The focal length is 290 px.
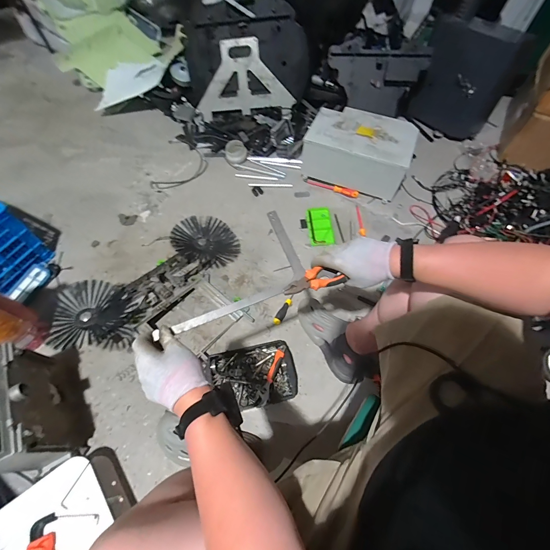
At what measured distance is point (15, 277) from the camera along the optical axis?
106.4 cm

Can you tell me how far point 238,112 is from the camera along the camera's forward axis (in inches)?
58.18

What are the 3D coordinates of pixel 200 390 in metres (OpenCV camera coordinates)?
(-0.110, 0.170, 0.425)

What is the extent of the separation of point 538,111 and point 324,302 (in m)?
1.288

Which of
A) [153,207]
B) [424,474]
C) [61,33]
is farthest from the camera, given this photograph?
[61,33]

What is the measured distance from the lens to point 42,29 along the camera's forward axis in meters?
1.835

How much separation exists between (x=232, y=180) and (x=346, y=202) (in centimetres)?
54.8

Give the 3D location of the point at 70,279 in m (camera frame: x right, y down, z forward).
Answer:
(-0.786, 0.018, 1.111)

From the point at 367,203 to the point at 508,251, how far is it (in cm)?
94.4

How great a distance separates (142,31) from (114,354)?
2093 millimetres

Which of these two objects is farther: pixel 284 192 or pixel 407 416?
pixel 284 192

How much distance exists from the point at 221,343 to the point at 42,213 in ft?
3.385

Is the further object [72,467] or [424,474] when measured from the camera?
[72,467]

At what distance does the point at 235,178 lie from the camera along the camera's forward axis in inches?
54.77

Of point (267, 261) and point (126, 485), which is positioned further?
point (267, 261)

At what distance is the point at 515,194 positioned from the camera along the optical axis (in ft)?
3.917

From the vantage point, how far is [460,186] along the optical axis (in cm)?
134.9

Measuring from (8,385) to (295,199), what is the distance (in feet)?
3.724

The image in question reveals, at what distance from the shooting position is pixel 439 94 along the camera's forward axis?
4.693 feet

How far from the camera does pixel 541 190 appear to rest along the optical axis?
1.182m

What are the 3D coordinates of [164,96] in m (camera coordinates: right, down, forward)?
(-0.592, -0.954, 1.546)

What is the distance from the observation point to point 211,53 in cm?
133.5

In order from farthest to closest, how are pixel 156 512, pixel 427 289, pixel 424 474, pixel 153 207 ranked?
pixel 153 207
pixel 427 289
pixel 156 512
pixel 424 474
